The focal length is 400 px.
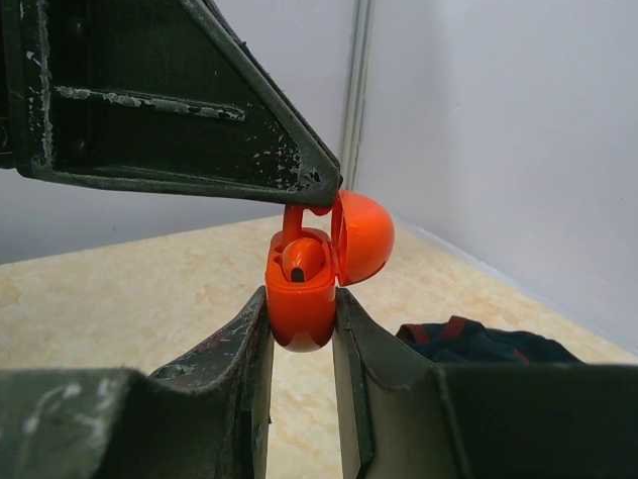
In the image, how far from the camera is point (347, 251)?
0.105 m

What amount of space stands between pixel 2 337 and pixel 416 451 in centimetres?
56.0

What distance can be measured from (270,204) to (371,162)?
253 mm

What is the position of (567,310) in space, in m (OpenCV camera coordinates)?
(0.378, 0.108, 0.594)

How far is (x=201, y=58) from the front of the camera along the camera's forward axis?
10.7cm

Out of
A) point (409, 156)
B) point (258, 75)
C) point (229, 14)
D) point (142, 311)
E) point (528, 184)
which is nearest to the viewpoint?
point (258, 75)

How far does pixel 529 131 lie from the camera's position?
1.965ft

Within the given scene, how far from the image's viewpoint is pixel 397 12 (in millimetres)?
764

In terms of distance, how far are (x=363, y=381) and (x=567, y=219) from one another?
618 millimetres

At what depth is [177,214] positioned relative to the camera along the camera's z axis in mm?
784

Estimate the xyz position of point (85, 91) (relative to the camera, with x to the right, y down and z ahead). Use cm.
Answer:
(-6.0, -3.8, 10.1)

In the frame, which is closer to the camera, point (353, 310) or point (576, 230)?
point (353, 310)

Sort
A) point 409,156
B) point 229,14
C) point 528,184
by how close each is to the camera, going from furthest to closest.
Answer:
point 409,156, point 229,14, point 528,184

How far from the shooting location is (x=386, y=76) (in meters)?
0.822

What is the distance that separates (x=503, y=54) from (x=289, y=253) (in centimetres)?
64.4

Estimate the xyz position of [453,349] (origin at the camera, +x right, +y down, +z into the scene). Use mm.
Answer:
(144, 117, 421)

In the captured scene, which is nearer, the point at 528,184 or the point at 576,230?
the point at 576,230

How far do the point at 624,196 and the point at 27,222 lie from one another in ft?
2.927

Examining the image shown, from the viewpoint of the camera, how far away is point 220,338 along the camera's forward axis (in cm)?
9.6

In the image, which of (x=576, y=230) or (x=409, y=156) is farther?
(x=409, y=156)

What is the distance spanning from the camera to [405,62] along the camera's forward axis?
0.773 metres

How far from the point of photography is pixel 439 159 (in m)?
0.753

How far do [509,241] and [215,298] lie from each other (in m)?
0.484
